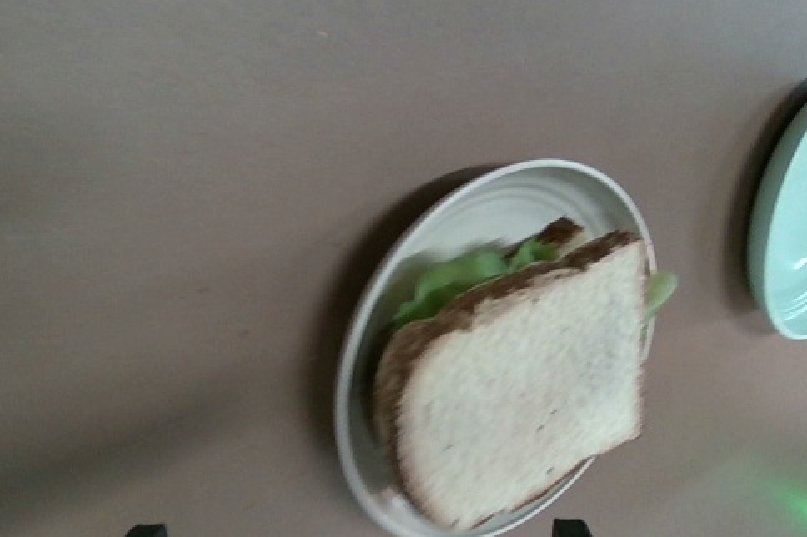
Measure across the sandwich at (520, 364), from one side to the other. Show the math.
True size: about 11.9 cm
Opposite edges: (475, 253), (566, 477)
Size in pixels = sqrt((566 - 475)^2 + (477 - 253)^2) = 242 px
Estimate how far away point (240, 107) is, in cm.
23.2
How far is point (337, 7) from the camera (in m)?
0.241
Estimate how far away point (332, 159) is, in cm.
25.8
